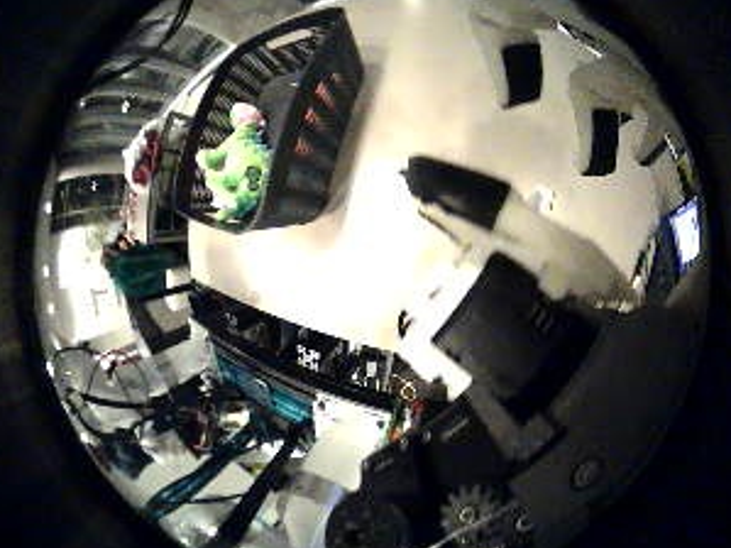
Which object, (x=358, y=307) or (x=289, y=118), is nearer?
(x=289, y=118)

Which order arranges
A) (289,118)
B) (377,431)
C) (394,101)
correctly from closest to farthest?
1. (289,118)
2. (394,101)
3. (377,431)

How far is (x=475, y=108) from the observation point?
186mm

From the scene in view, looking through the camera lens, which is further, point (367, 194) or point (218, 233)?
point (218, 233)

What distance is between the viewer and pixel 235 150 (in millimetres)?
234

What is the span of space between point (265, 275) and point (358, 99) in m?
0.379

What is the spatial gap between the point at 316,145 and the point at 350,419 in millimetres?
429

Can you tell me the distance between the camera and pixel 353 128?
0.249 m

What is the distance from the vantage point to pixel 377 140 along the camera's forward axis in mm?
243

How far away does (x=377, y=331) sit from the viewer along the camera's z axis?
0.992ft

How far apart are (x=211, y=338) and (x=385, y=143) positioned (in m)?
0.600

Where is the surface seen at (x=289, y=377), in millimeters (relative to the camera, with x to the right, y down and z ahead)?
(-148, 203, 318)

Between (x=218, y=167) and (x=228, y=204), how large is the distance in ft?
0.337

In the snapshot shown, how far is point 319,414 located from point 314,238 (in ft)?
1.084

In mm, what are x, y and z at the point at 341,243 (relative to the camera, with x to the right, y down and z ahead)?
(-40, -49, 293)

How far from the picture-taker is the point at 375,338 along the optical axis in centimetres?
30.6

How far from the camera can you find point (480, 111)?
18.5cm

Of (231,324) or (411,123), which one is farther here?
(231,324)

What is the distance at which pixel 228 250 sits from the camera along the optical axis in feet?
1.262

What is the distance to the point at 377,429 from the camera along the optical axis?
0.868ft

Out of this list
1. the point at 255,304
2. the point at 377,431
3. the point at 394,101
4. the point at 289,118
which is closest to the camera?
the point at 289,118

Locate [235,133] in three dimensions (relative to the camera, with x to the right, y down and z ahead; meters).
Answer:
(-0.243, -0.256, 0.238)

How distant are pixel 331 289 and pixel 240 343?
301mm
